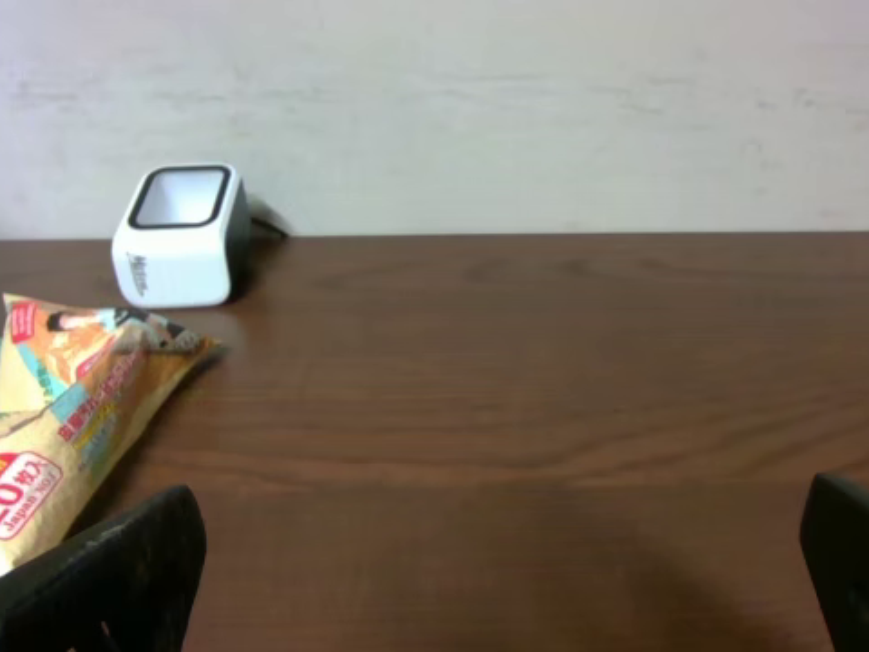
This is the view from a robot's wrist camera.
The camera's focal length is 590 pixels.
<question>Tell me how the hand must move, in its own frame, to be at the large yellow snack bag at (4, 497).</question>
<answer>left: 21.4 centimeters, down: 10.3 centimeters, forward: 12.6 centimeters</answer>
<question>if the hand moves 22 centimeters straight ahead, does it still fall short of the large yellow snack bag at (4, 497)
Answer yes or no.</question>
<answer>no</answer>
